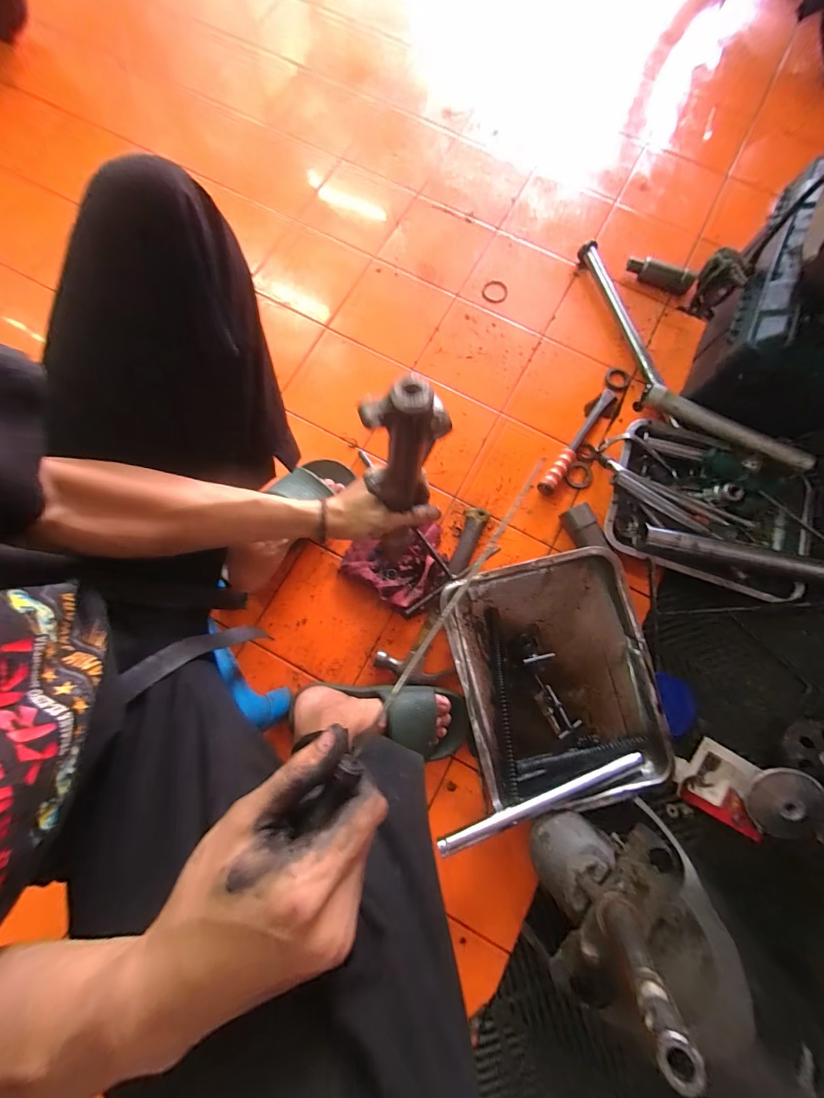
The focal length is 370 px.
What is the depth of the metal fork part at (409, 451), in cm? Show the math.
Edges: (405, 376), (405, 512)
Physical size ≈ 12.5 cm
Size in pixels = 512 - 376 = 136 px
Depth = focal length * physical size / size in pixels = 370 * 12.5 / 136 = 34.0 cm
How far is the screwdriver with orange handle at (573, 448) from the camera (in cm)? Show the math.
Edges: (613, 391), (541, 493)
Physical size ≈ 23.9 cm
Size in pixels = sqrt((613 - 541)^2 + (493 - 391)^2) = 125 px
Depth = focal length * physical size / size in pixels = 370 * 23.9 / 125 = 70.7 cm
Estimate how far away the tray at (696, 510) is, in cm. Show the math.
Edges: (599, 460), (823, 539)
Physical size ≈ 42.7 cm
Size in pixels = sqrt((823 - 599)^2 + (539 - 460)^2) = 238 px
Depth = focal length * physical size / size in pixels = 370 * 42.7 / 238 = 66.4 cm
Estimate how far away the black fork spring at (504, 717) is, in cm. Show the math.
Edges: (493, 608), (512, 804)
Physical size ≈ 32.7 cm
Size in pixels = sqrt((512 - 493)^2 + (804 - 608)^2) = 197 px
Depth = focal length * physical size / size in pixels = 370 * 32.7 / 197 = 61.4 cm
